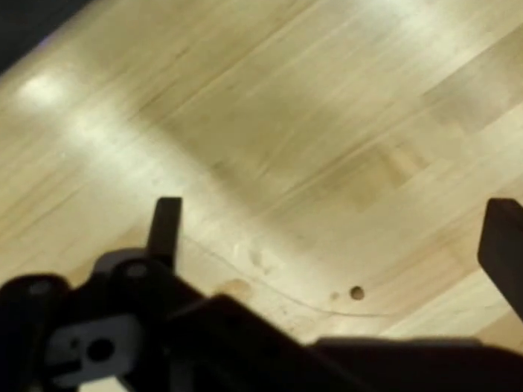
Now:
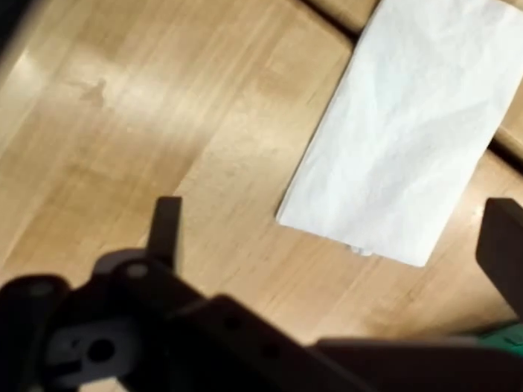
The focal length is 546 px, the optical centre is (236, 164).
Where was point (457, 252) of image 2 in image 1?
out of view
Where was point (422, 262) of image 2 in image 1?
out of view
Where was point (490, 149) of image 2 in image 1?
out of view
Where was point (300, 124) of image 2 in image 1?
out of view
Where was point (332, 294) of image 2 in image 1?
out of view
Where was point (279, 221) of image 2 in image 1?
out of view
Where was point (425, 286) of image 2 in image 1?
out of view
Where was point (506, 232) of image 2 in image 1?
on the gripper
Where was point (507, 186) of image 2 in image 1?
out of view
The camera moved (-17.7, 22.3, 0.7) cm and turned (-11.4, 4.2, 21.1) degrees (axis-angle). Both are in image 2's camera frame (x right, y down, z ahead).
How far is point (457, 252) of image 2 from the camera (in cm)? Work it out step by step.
Match in image 1: out of view, so can't triangulate
Depth ≈ 34.5 cm
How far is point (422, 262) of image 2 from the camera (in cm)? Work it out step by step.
Match in image 1: out of view, so can't triangulate
Depth ≈ 32.1 cm
